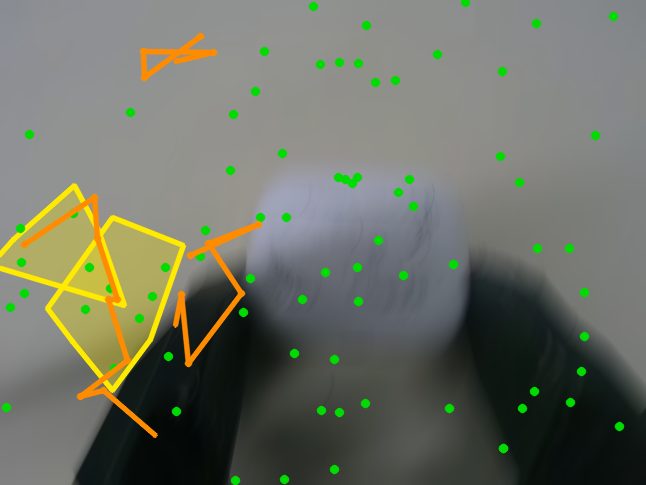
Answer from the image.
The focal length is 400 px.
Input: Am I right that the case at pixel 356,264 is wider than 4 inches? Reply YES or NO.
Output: NO
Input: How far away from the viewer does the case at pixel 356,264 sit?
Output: Depth: 3.3 inches.
